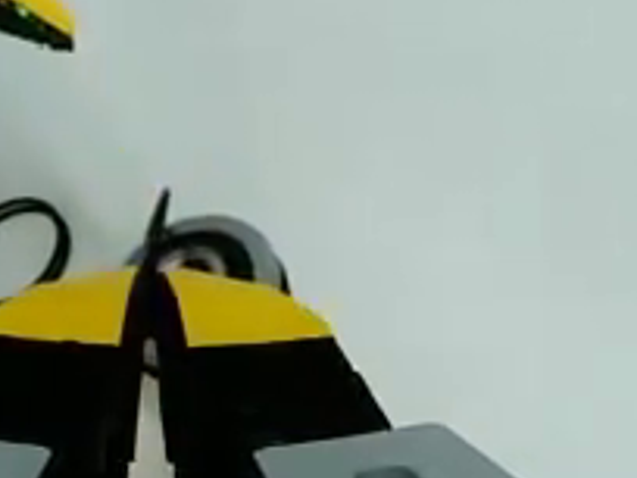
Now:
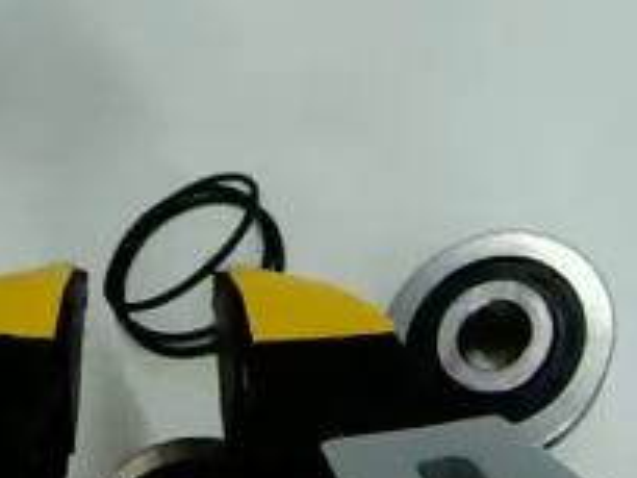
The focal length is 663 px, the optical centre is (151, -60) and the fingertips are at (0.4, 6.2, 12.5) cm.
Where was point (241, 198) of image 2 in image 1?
[49, 210]
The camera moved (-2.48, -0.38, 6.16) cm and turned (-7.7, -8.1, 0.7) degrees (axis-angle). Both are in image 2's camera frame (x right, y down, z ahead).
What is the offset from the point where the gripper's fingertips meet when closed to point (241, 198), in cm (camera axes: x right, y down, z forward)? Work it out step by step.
In image 1: (49, 210)
Lens distortion: too large to triangulate
Estimated depth: about 15.3 cm
Right of the camera: about 2.2 cm
Down from the camera: about 6.3 cm
From the fingertips = (right, down, depth) - fingertips = (2.2, 6.3, 15.3) - (0.4, 6.2, 12.5) = (1.8, 0.1, 2.8) cm
Between the fingers? no
